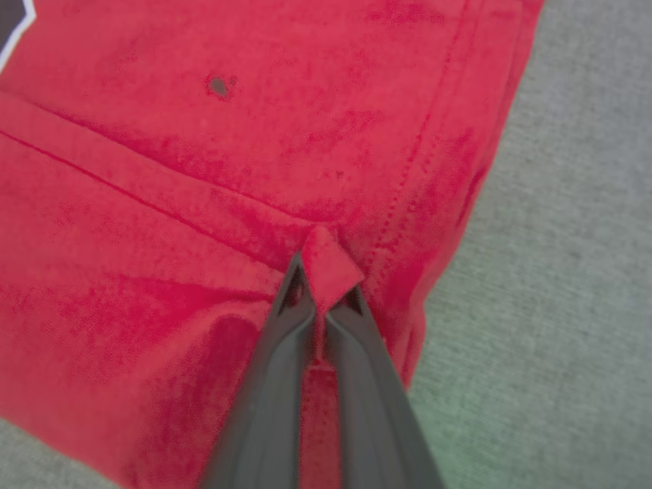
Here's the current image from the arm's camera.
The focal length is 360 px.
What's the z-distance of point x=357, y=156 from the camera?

10.2 cm

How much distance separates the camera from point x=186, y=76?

10.4 cm

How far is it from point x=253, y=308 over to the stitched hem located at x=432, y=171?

6.2 cm

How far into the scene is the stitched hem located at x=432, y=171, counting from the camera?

10.0 cm

